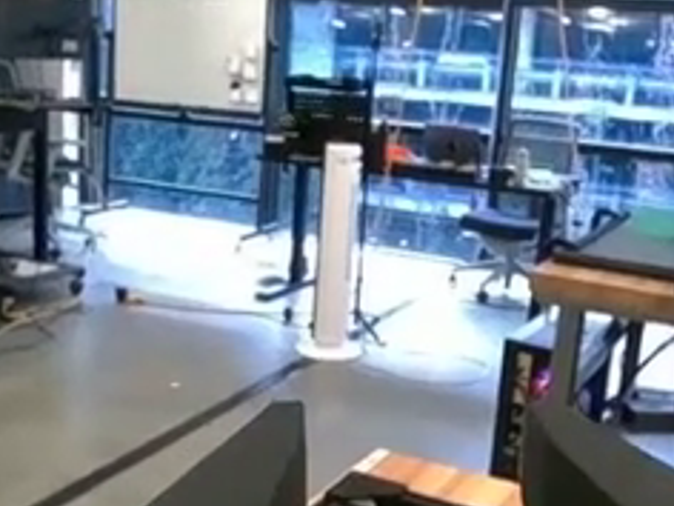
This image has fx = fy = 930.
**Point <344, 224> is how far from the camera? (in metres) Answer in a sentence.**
That's 3.74 metres.

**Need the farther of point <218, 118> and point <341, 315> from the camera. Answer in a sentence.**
Point <218, 118> is more distant.

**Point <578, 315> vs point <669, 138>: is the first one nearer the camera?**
yes

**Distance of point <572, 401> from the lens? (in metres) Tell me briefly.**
Estimated at 2.17 metres.

